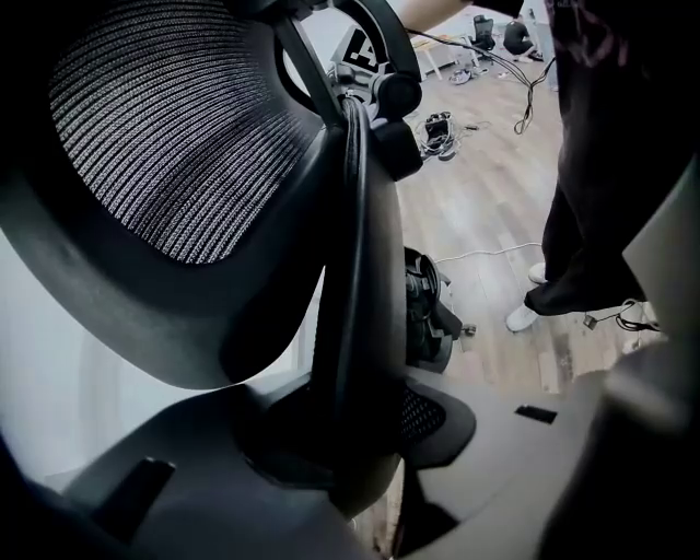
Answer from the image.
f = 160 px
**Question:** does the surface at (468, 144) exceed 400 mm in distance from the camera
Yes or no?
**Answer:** yes

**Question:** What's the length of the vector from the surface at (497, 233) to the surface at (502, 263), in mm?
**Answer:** 206 mm

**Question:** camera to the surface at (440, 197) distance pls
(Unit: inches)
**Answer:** 45.4 in

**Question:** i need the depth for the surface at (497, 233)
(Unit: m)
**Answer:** 0.822 m

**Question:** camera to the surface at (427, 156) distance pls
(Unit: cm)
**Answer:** 133.3 cm

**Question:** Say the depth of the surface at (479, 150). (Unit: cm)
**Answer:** 100.2 cm

